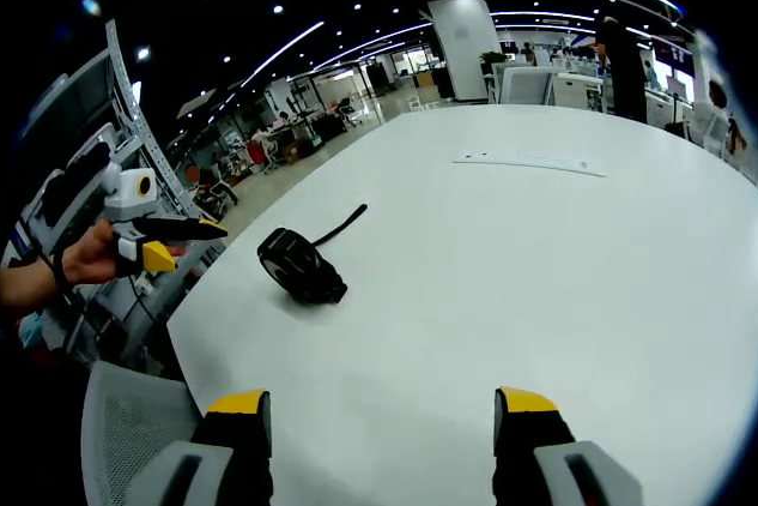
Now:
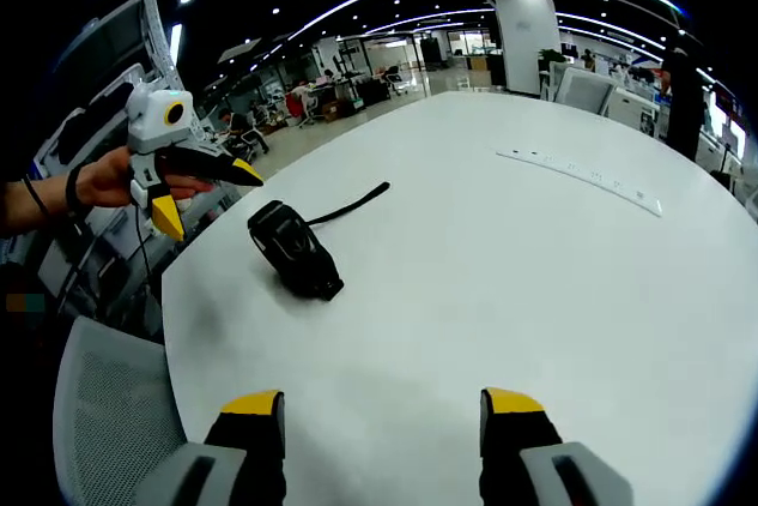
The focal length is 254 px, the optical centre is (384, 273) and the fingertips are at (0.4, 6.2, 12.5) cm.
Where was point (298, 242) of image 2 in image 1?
[307, 256]
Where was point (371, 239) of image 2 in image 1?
[361, 257]
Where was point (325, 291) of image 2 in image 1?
[333, 295]
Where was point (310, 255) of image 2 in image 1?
[315, 269]
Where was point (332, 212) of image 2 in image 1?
[320, 238]
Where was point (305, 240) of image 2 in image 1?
[312, 254]
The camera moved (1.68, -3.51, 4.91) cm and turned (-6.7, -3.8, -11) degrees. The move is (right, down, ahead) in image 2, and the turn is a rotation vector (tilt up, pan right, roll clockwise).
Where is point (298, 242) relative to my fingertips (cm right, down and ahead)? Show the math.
In image 1: (307, 256)
Lens distortion: small
Corrected for the turn = (307, 256) rotated by (6.7, 3.8, 11) degrees = (331, 214)
Shift in x = 331 - 298 = 33 px
Pixels from centre = 331 - 384 = -53 px
Depth = (focal length * move right - pixels from centre * move ahead) / shift = (254 * 1.68 - (-53) * 4.91) / 33 = (426.72 - (-260.23)) / 33 = 686.95 / 33 = 20.8 cm
Right of the camera: about -7.3 cm
Down from the camera: about -2.6 cm
From the fingertips = (right, down, depth) - fingertips = (-7.3, -2.6, 20.8) - (0.4, 6.2, 12.5) = (-7.7, -8.8, 8.3) cm
Would closing now pinch that exact spot? no
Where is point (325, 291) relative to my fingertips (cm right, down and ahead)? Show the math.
In image 1: (333, 295)
Lens distortion: small
Corrected for the turn = (333, 295) rotated by (6.7, 3.8, 11) degrees = (350, 257)
Shift in y = 257 - 291 = -34 px
Pixels from centre = 257 - 273 = -16 px
Depth = (focal length * move down - pixels from centre * move ahead) / shift = (254 * (-3.51) - (-16) * 4.91) / (-34) = (-891.54 - (-78.56)) / (-34) = -812.98 / (-34) = 23.9 cm
Right of the camera: about -5.7 cm
Down from the camera: about 1.8 cm
From the fingertips = (right, down, depth) - fingertips = (-5.7, 1.8, 23.9) - (0.4, 6.2, 12.5) = (-6.1, -4.4, 11.4) cm
Would closing now pinch that exact spot? no
